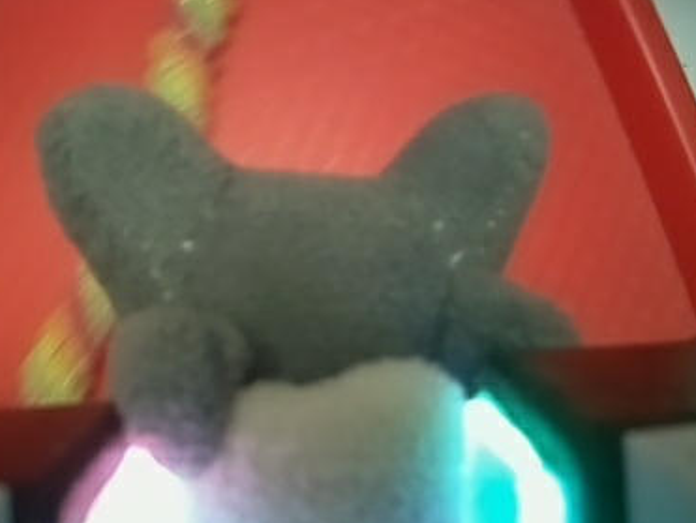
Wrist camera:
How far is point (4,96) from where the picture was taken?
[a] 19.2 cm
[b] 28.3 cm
a
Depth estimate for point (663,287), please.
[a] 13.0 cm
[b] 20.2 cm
b
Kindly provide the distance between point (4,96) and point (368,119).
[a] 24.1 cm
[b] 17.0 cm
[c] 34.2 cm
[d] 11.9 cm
d
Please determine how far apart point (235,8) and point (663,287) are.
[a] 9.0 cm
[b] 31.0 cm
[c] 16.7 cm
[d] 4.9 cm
c
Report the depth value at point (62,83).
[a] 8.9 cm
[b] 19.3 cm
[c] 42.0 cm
b
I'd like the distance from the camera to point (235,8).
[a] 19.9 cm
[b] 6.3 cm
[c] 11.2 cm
a
